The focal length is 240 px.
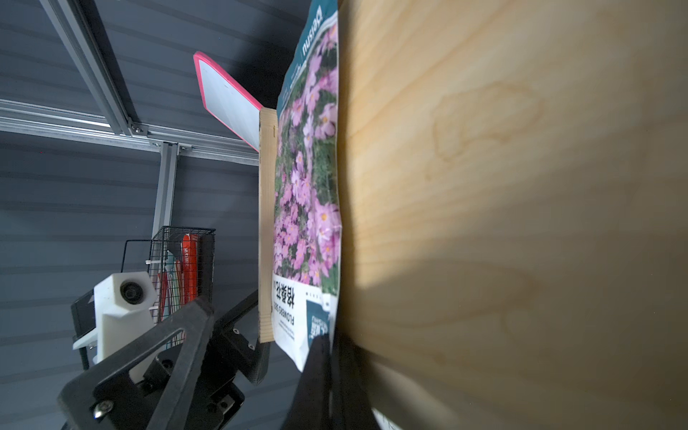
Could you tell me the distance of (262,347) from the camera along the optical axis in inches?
8.47

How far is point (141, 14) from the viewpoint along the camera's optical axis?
35.2 centimetres

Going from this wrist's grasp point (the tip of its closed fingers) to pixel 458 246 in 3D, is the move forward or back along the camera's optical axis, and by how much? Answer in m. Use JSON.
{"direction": "back", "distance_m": 0.039}

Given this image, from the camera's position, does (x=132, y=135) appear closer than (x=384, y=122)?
No

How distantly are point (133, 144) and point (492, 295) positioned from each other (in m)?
0.739

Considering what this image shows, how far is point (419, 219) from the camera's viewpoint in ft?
0.217

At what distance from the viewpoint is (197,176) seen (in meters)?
0.622

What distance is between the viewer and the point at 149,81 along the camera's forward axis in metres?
0.460

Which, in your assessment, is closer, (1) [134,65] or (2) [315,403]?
(2) [315,403]

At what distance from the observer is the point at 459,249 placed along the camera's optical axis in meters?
0.056

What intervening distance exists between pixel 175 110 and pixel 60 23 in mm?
219

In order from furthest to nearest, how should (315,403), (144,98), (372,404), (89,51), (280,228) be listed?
1. (144,98)
2. (89,51)
3. (280,228)
4. (372,404)
5. (315,403)

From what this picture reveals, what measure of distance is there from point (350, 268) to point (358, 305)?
14 millimetres

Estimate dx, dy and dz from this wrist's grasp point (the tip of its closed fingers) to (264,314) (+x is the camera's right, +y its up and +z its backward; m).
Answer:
(-0.051, -0.020, -0.082)

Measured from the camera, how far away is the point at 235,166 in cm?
67.6

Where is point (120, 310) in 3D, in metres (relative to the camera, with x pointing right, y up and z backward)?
(-0.167, -0.073, -0.189)

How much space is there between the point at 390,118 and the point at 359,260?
0.049 m

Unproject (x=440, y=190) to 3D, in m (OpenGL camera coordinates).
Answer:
(0.027, 0.005, -0.060)

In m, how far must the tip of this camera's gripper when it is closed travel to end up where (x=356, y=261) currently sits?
0.033

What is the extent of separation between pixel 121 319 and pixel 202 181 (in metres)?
0.491

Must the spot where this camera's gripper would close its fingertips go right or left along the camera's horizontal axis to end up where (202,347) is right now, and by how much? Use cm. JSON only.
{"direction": "left", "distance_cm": 7.7}

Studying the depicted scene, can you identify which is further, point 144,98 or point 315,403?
point 144,98

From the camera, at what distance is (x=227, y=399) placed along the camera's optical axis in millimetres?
190

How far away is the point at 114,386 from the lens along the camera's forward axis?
0.133 meters

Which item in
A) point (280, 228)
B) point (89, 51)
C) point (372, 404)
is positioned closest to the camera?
point (372, 404)

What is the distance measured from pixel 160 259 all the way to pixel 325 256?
1.851 feet

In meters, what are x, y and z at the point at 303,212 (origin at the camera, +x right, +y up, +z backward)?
(-0.016, -0.001, -0.128)
